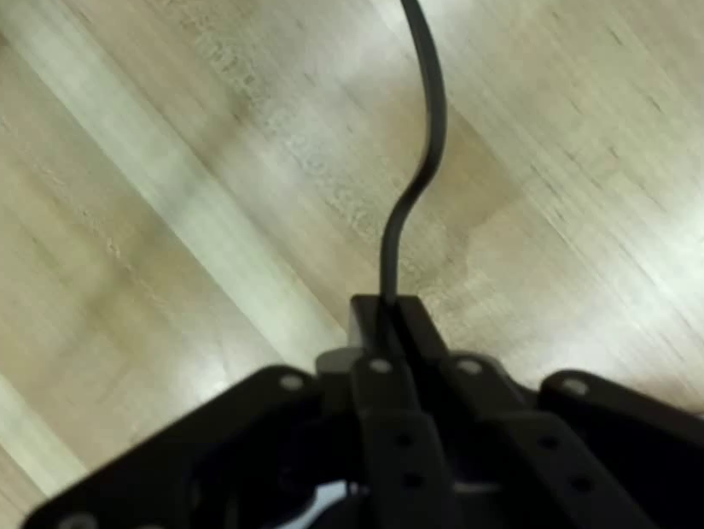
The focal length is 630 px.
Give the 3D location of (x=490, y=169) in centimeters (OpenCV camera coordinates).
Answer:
(4.5, -3.2, 21.6)

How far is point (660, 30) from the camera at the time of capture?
20.1 cm

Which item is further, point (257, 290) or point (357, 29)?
point (257, 290)

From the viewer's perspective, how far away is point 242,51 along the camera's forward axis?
0.214 metres

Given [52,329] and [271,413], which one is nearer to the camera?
[271,413]

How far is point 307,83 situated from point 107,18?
7.6 cm

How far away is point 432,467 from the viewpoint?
0.092 meters

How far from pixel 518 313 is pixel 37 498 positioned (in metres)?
0.224

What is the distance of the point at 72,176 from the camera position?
0.230m

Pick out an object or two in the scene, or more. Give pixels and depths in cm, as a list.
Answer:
- dark fork (436, 122): 20.9 cm

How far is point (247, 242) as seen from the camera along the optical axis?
9.05 inches

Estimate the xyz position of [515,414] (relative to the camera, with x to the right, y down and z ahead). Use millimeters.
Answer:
(27, 25, 107)

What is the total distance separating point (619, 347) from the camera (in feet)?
0.739

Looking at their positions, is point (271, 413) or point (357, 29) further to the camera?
point (357, 29)

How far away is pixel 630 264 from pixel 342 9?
0.126 metres

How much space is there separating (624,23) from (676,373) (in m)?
0.116

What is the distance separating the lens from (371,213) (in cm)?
22.3

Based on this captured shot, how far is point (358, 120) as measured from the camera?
216 millimetres
